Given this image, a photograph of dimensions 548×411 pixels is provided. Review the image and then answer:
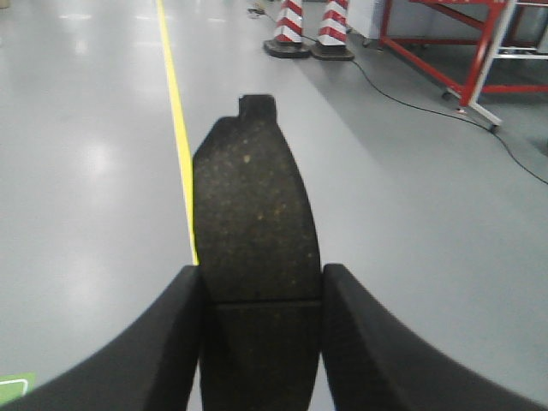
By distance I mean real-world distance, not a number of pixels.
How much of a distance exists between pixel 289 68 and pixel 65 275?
2446 mm

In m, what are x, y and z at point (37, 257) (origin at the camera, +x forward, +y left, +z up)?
(1.471, 0.778, -0.243)

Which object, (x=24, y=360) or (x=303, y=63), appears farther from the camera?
(x=303, y=63)

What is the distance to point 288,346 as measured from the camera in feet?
0.389

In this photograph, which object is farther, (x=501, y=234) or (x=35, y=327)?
(x=501, y=234)

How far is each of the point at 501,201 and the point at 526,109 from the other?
137.9 cm

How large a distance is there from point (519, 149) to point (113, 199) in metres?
2.275

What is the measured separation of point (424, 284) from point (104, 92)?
214.8 cm

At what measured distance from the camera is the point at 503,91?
2995 millimetres

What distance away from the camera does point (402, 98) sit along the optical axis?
3015 mm

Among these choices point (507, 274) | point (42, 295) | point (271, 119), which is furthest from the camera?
point (507, 274)

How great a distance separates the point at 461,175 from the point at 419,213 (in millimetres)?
489

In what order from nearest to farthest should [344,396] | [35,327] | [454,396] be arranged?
[454,396]
[344,396]
[35,327]

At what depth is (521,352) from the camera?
1320 millimetres

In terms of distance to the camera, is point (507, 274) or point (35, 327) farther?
point (507, 274)

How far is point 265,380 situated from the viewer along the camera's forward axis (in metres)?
0.121

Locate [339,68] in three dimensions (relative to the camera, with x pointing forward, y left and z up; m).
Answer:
(3.472, -0.630, 0.976)

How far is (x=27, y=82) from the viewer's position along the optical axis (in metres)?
2.682

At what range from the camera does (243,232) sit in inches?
4.62

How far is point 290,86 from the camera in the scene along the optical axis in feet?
9.927

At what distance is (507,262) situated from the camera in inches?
65.77

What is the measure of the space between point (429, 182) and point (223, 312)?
217.6 centimetres

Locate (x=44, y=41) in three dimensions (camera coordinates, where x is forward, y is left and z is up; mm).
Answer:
(3343, 1713, 1142)
